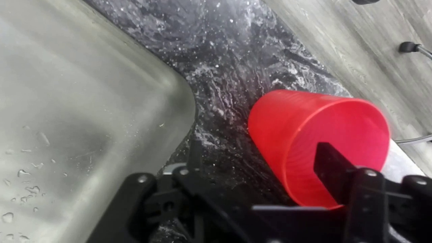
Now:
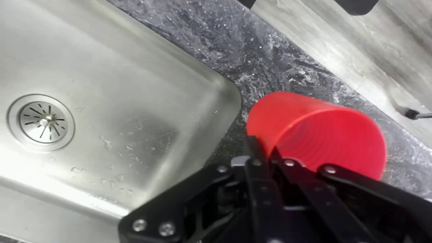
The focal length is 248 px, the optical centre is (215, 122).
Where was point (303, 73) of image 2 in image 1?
[295, 73]
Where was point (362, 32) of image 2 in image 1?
[330, 54]
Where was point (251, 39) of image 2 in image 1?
[218, 4]
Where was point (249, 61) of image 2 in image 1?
[211, 43]
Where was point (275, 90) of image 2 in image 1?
[250, 96]
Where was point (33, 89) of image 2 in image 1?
out of view
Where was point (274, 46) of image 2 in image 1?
[254, 22]
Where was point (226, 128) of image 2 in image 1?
[169, 152]
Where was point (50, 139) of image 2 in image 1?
out of view
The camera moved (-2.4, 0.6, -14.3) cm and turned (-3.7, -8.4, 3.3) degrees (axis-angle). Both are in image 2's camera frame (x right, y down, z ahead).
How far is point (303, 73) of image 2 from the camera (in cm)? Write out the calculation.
In image 1: (295, 73)
Lens distortion: small
With the camera's turn undone = (295, 73) rotated by (3.7, 8.4, -3.3) degrees = (335, 47)
Disparity in x = 335 - 303 = 32 px
Pixels from centre = 335 - 215 = 120 px
Depth = (focal length × move right - pixels from centre × move ahead) / disparity = (248 × (-2.4) - 120 × (-14.3)) / 32 = (-595.2 - (-1716)) / 32 = 1120.8 / 32 = 35.0 cm
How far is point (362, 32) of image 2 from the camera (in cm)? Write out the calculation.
In image 1: (330, 54)
Lens distortion: small
With the camera's turn undone = (330, 54) rotated by (3.7, 8.4, -3.3) degrees = (376, 21)
Disparity in x = 376 - 362 = 14 px
Pixels from centre = 376 - 215 = 161 px
Depth = (focal length × move right - pixels from centre × move ahead) / disparity = (248 × (-2.4) - 161 × (-14.3)) / 14 = (-595.2 - (-2302.3)) / 14 = 1707.1 / 14 = 121.9 cm
